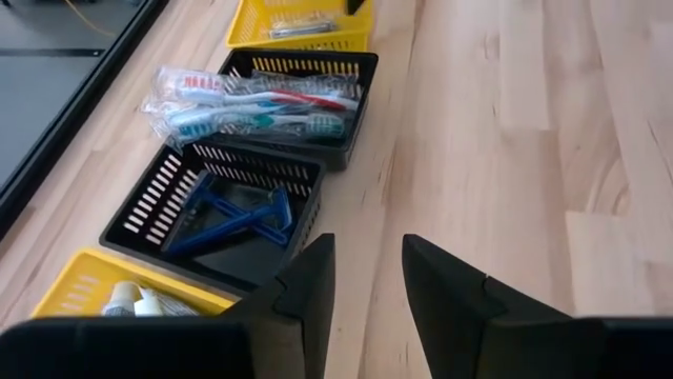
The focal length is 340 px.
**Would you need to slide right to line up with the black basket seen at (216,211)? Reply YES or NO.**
NO

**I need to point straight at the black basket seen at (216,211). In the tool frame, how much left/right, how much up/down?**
126 mm to the left, then 69 mm down

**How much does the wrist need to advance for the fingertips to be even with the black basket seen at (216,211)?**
Roughly 196 mm

